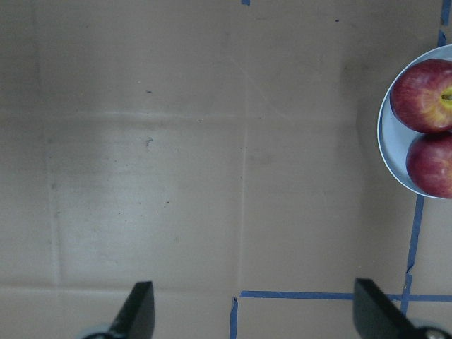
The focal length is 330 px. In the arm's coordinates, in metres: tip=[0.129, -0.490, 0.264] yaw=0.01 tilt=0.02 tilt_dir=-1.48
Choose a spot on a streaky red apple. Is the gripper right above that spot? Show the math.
Streaky red apple: at (421, 92)
Where the gripper would land: (238, 190)
Error right in the image: about 0.184 m
Error up in the image: about 0.109 m
Image right, in the arm's axes = (cos(yaw), sin(yaw)) = (cos(0.01), sin(0.01)) = (1.000, 0.010)
Image up, in the arm's axes = (-sin(yaw), cos(yaw)) = (-0.010, 1.000)
Move = error right * image right + error up * image up = 0.184 * (1.000, 0.010) + 0.109 * (-0.010, 1.000) = (0.183, 0.111) m
Target = tip + move = (0.129, -0.490) + (0.183, 0.111) = (0.312, -0.379) m
Length of the move = sqrt(0.183^2 + 0.111^2) = 0.214 m
Lined up (within 0.02 m)? 0.214 >= 0.02, so no
